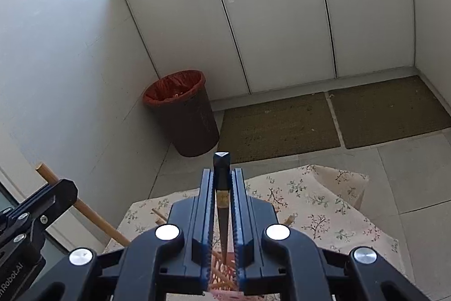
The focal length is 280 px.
> I'm about to grab the red-rimmed bin. How wide is it?
[A] 61 centimeters
[B] 37 centimeters
[C] 101 centimeters
[D] 22 centimeters
D
> Between the red-rimmed bin at [178, 101] and the floral cloth at [317, 194], what's the distance?
[A] 64 centimeters
[B] 17 centimeters
[C] 27 centimeters
[D] 41 centimeters
A
> Which is closest to the camera between the floral cloth and the red-rimmed bin?
[A] the red-rimmed bin
[B] the floral cloth
B
> What's the z-distance of the wooden stick at [42, 169] from the camera?
[A] 5 centimeters
[B] 16 centimeters
[C] 3 centimeters
[D] 9 centimeters
B
